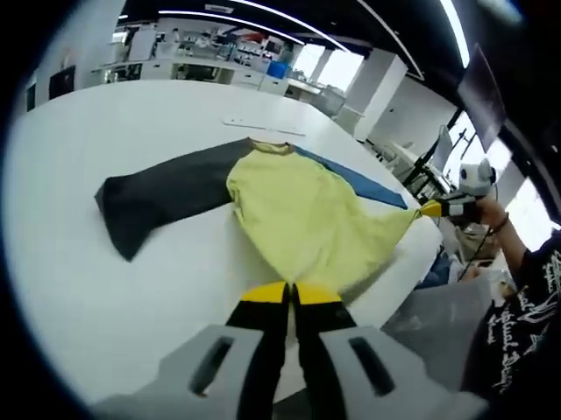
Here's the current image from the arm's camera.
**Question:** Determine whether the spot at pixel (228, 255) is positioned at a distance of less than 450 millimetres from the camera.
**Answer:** Yes.

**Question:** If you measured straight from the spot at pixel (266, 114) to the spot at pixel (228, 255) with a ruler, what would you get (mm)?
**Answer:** 605 millimetres.

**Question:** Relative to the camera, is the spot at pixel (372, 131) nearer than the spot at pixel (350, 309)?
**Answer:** No.

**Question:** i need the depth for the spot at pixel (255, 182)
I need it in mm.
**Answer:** 319 millimetres.

